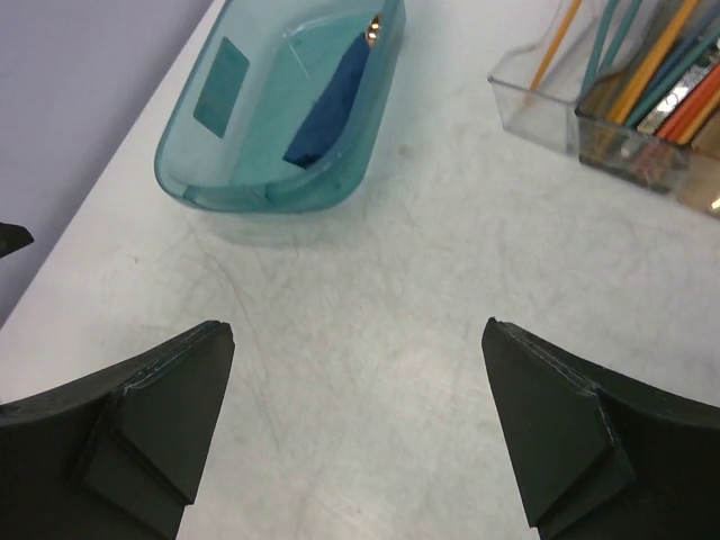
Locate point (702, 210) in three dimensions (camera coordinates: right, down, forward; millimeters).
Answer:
(255, -43, 323)

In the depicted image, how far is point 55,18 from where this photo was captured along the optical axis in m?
0.598

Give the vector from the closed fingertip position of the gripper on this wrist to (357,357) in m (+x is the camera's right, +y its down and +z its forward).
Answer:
(0.002, 0.058, 0.236)

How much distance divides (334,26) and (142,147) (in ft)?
1.091

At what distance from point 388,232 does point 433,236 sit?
45mm

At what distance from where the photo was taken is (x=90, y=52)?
64.4cm

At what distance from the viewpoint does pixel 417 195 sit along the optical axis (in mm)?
430

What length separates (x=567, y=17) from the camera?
39.0cm

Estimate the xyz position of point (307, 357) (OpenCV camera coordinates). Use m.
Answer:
(-0.046, 0.081, 0.405)

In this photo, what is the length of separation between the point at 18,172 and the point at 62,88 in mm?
135

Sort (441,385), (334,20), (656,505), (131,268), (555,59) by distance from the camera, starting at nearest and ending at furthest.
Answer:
(656,505)
(441,385)
(555,59)
(131,268)
(334,20)

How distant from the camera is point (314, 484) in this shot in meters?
0.355

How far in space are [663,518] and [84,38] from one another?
808mm

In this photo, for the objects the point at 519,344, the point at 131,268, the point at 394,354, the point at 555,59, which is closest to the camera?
the point at 519,344

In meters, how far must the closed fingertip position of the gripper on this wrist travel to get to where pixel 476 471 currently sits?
0.224

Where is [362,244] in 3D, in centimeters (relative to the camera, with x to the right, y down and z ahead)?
(0.5, -2.3, 43.1)

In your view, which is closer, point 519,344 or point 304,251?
point 519,344

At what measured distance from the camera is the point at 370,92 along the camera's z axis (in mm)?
406

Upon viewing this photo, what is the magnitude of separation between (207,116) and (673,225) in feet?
1.587

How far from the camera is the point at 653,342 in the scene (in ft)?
0.990

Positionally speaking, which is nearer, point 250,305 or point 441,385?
point 441,385

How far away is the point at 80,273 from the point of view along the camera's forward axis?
0.594 meters

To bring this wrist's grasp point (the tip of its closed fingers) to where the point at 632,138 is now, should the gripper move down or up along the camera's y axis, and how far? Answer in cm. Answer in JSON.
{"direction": "up", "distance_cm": 10.9}

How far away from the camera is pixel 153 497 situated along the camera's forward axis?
0.312 feet

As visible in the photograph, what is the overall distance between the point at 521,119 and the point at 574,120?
0.203 ft

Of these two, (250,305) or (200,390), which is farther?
(250,305)

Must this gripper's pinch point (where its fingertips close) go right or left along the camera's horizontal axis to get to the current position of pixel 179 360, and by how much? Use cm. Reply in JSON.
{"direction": "left", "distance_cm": 4.1}
